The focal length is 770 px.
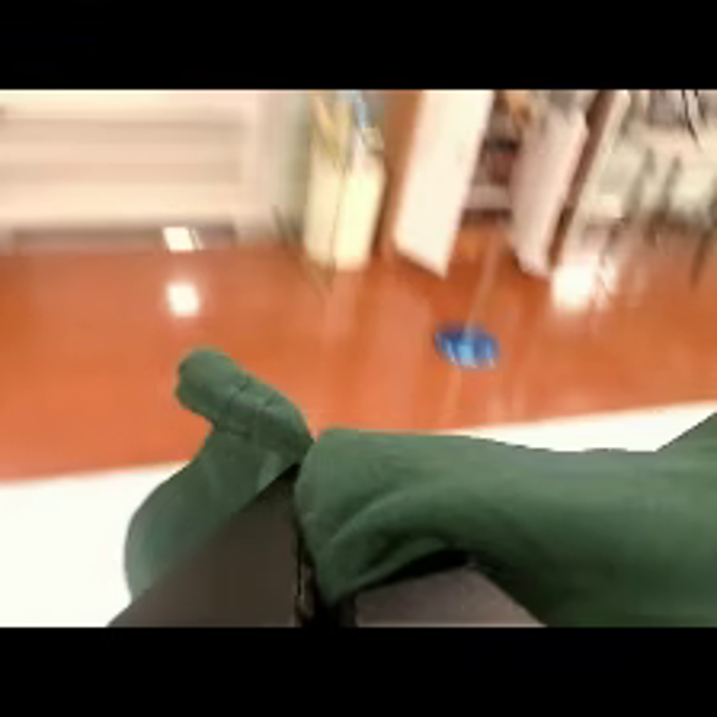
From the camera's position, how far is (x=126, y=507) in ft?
2.944
